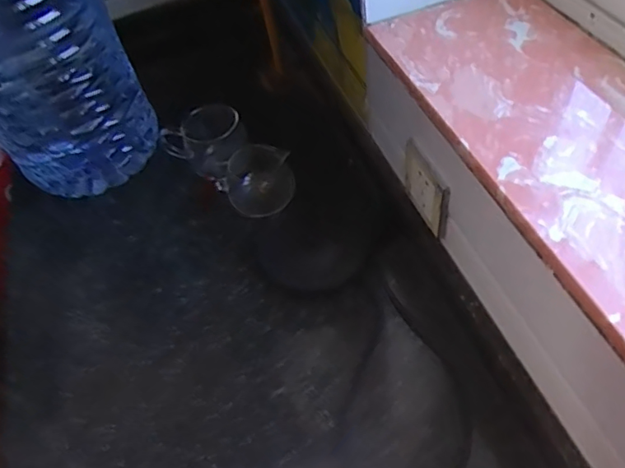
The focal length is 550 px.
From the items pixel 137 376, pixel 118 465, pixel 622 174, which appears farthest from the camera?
pixel 137 376

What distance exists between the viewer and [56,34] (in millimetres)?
648

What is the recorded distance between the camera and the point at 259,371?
621mm

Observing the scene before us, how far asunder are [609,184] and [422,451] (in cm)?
31.1

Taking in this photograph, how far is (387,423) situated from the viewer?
57.3 cm

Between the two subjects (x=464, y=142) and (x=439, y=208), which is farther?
(x=439, y=208)

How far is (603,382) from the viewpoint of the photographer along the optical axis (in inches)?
18.01

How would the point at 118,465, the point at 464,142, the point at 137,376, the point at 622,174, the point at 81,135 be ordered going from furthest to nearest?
1. the point at 81,135
2. the point at 137,376
3. the point at 118,465
4. the point at 464,142
5. the point at 622,174

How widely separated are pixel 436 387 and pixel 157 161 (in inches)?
21.34

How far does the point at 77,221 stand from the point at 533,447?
635 millimetres

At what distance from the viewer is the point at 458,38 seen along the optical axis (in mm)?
591

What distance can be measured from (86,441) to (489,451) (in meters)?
0.425

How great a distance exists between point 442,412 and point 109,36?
23.80 inches

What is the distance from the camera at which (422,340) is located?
61.6cm

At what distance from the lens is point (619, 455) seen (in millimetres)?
454

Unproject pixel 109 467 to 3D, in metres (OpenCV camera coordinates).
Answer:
(-0.214, 0.246, 0.574)

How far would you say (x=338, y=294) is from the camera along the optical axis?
68.3 centimetres

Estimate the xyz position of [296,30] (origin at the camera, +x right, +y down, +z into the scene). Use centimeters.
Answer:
(-2.9, -35.9, 96.4)

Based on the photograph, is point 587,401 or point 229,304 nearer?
point 587,401

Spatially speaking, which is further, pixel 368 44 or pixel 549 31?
pixel 368 44

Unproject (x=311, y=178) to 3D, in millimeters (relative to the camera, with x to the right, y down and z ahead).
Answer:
(-1, -78, 772)

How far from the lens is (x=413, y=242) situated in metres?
0.673

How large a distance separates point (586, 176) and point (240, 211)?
0.449m
